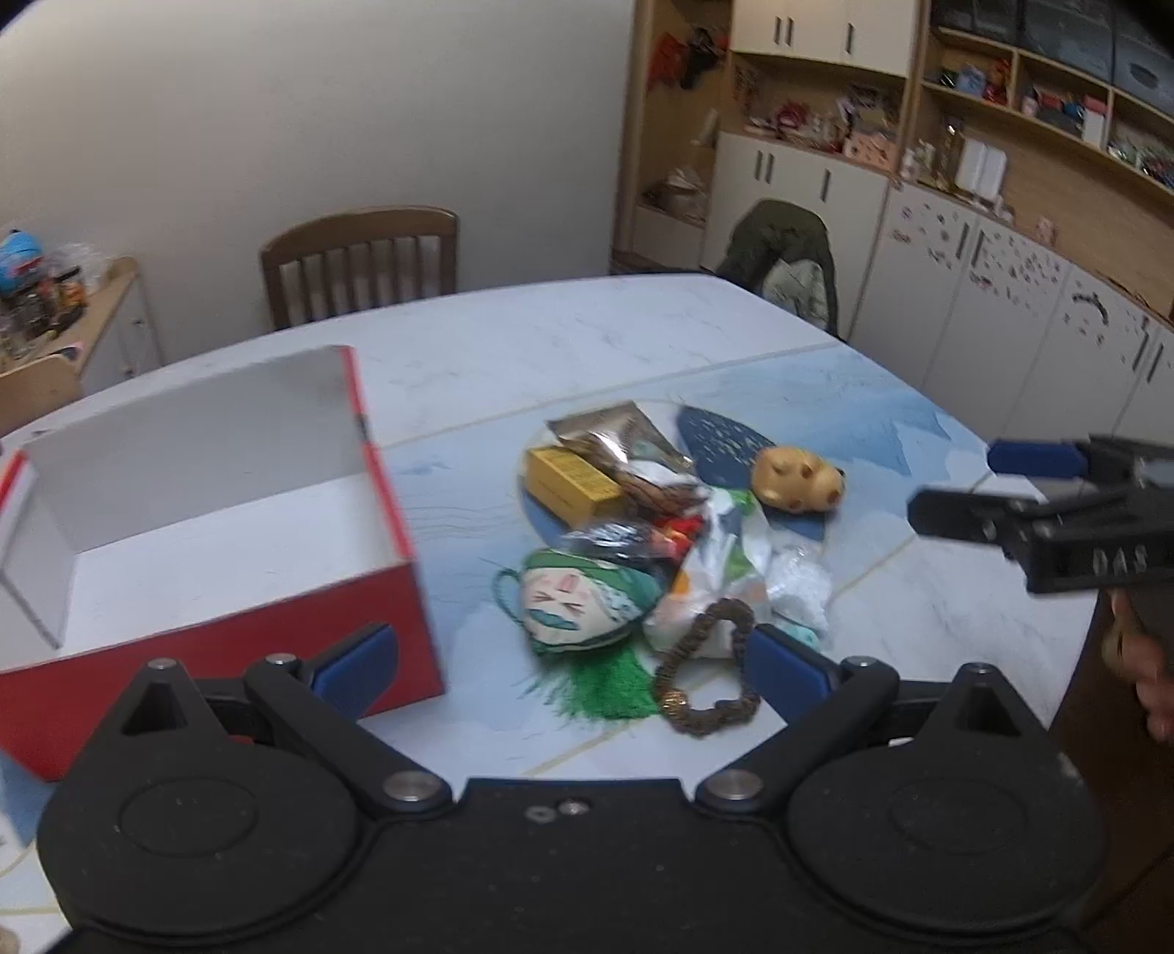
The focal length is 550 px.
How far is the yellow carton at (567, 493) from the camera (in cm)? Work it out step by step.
True size ~ 4.0 cm
Opposite edges: (553, 512), (590, 464)
Size in pixels = sqrt((590 - 553)**2 + (512 - 464)**2) = 61 px
Depth = focal length * true size / size in pixels = 550 * 4.0 / 61 = 36.1 cm
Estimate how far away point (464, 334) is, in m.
0.58
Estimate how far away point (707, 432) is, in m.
0.47
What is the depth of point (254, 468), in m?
0.34
